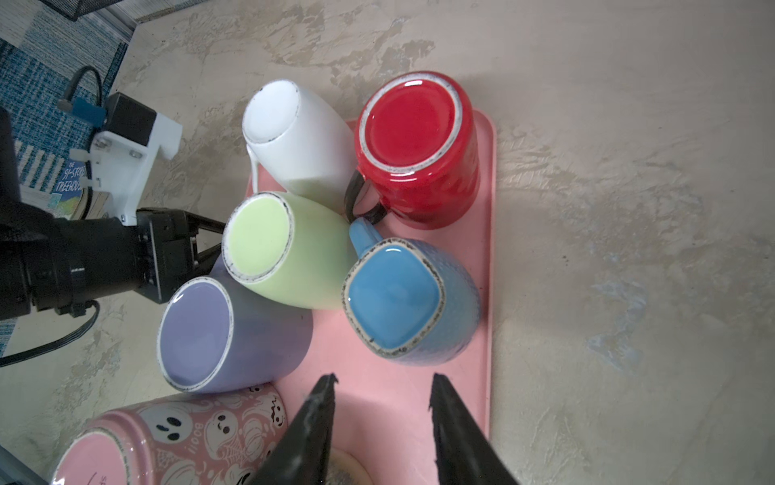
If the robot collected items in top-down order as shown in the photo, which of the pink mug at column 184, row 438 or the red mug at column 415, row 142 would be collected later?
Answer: the pink mug
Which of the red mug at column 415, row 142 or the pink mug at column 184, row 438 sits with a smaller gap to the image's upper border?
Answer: the red mug
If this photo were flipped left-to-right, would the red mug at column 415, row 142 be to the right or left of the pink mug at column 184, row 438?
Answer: left
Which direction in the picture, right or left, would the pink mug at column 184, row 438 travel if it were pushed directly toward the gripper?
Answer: right
